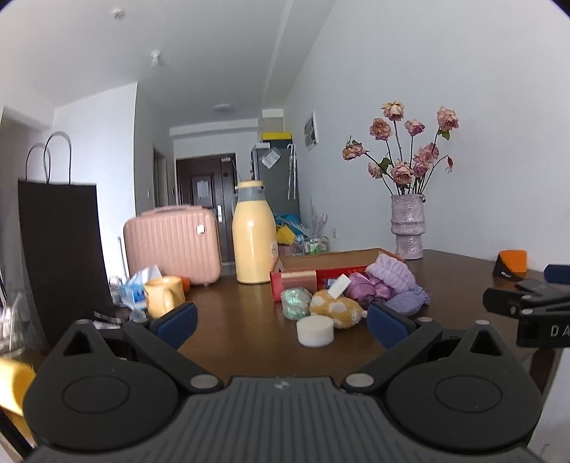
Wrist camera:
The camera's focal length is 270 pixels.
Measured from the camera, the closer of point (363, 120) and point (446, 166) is point (446, 166).
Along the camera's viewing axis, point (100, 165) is 2.53 m out.
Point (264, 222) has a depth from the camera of 0.81 m.
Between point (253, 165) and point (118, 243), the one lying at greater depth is point (253, 165).
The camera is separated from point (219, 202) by 5.01 m.
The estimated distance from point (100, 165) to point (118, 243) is 0.98 m.
